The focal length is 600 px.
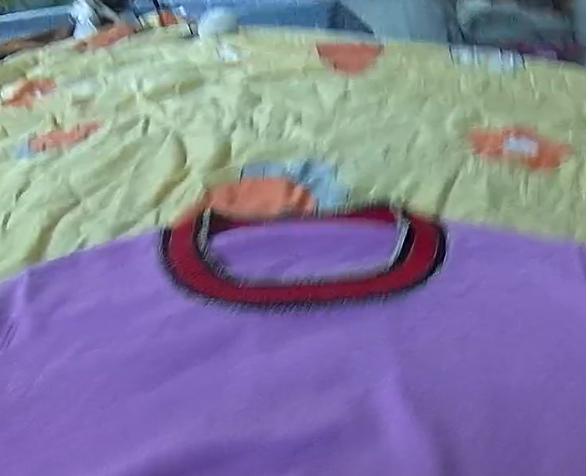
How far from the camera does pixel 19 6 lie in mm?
2235

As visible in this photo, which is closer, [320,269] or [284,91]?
[320,269]

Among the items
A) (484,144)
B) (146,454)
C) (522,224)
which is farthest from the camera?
(484,144)

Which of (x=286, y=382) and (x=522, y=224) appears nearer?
(x=286, y=382)

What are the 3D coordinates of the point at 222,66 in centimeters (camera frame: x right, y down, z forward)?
(-9.1, -22.2, 74.0)

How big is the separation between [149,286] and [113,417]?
0.10m

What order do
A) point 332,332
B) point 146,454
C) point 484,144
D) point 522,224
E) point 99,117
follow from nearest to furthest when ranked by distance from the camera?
point 146,454, point 332,332, point 522,224, point 484,144, point 99,117

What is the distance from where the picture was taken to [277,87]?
660mm

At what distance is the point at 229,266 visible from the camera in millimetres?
356

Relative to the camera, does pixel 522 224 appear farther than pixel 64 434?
Yes

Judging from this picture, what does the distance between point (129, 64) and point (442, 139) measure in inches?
18.50

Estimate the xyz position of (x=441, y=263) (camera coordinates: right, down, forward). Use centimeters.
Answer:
(8.9, 1.4, 35.0)

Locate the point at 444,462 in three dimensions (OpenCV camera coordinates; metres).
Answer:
(0.063, 0.093, 0.229)

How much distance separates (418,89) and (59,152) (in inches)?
15.19

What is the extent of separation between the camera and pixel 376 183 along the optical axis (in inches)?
17.85

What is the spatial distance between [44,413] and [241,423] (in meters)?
0.10

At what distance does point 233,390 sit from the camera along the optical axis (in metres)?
0.27

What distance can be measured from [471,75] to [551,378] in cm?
53.0

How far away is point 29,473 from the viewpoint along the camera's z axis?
0.23m

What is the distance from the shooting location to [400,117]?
57.3 cm

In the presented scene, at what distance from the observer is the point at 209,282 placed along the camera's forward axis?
0.34m

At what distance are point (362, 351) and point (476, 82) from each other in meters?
0.50

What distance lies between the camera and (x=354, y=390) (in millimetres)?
269
